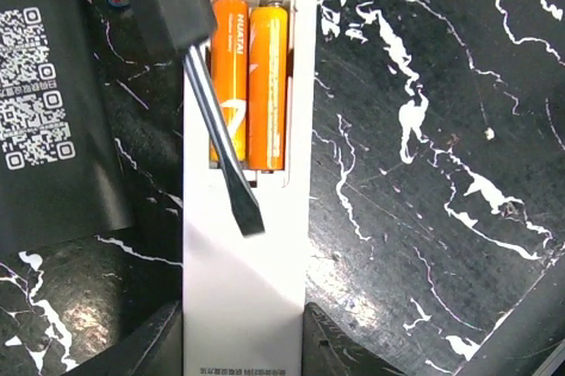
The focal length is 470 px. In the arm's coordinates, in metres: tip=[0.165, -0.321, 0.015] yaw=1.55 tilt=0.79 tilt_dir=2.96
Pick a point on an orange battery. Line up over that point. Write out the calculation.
Orange battery: pixel (267, 56)
Going straight down, the gripper lands at: (241, 314)
Error right in the image ≈ 0.003 m
Error up in the image ≈ 0.074 m
Image right, in the arm's axes = (cos(yaw), sin(yaw)) = (cos(1.55), sin(1.55)) = (0.021, 1.000)
Image up, in the arm's axes = (-sin(yaw), cos(yaw)) = (-1.000, 0.021)
Move = error right × image right + error up × image up = 0.003 × (0.021, 1.000) + 0.074 × (-1.000, 0.021) = (-0.074, 0.005) m
New position = tip + move = (0.165, -0.321) + (-0.074, 0.005) = (0.091, -0.316) m
Length of the move = √((-0.074)² + 0.005²) = 0.074 m
Lined up before moving (within 0.02 m)? 0.074 ≥ 0.02, so no
